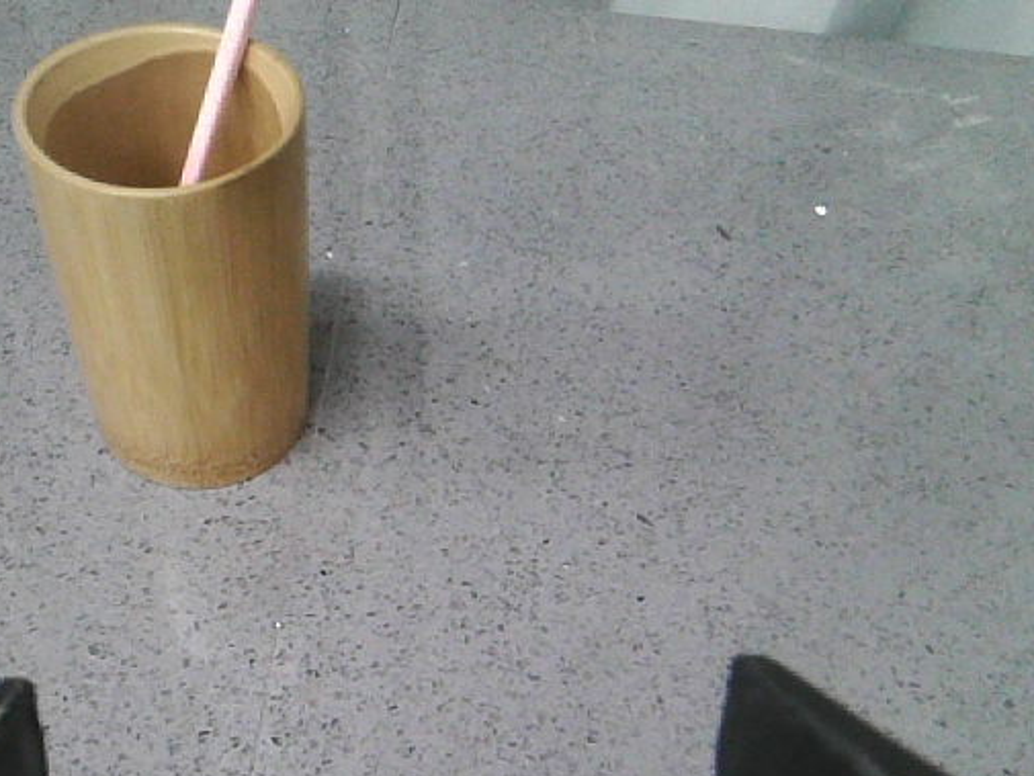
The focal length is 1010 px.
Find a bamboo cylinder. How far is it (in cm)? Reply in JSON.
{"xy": [185, 281], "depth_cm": 27.8}
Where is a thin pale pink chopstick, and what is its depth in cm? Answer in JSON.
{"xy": [216, 93], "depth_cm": 30.2}
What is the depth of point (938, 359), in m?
0.420
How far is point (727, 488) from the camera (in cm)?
37.3
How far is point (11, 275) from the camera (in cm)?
42.2
